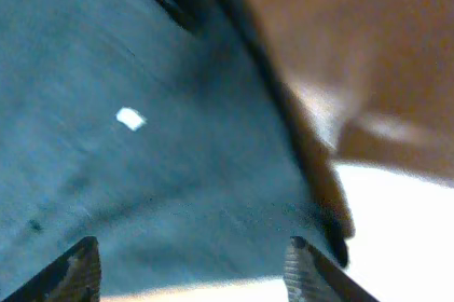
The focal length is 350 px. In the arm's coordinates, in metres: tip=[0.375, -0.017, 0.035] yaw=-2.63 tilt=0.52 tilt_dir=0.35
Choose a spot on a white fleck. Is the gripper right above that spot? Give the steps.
White fleck: at (128, 117)
Where the gripper would land: (253, 192)
Gap right in the image ≈ -0.058 m
Gap up in the image ≈ 0.021 m
Image right, in the arm's axes = (cos(yaw), sin(yaw)) = (cos(-2.63), sin(-2.63)) = (-0.872, -0.490)
Image up, in the arm's axes = (-sin(yaw), cos(yaw)) = (0.490, -0.872)
Move = gap right × image right + gap up × image up = -0.058 × (-0.872, -0.490) + 0.021 × (0.490, -0.872) = (0.061, 0.010) m
New position = tip + move = (0.375, -0.017) + (0.061, 0.010) = (0.436, -0.007) m
Distance to move = √(0.061² + 0.010²) = 0.062 m
Lined up (within 0.02 m)? 0.062 ≥ 0.02, so no
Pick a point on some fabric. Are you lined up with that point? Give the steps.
Fabric: at (98, 29)
Where the gripper would land: (253, 192)
Gap right in the image ≈ -0.071 m
Gap up in the image ≈ 0.057 m
Image right, in the arm's axes = (cos(yaw), sin(yaw)) = (cos(-2.63), sin(-2.63)) = (-0.872, -0.490)
Image up, in the arm's axes = (-sin(yaw), cos(yaw)) = (0.490, -0.872)
Move = gap right × image right + gap up × image up = -0.071 × (-0.872, -0.490) + 0.057 × (0.490, -0.872) = (0.090, -0.015) m
New position = tip + move = (0.375, -0.017) + (0.090, -0.015) = (0.465, -0.032) m
Distance to move = √(0.090² + (-0.015)²) = 0.091 m
Lined up (within 0.02 m)? 0.091 ≥ 0.02, so no
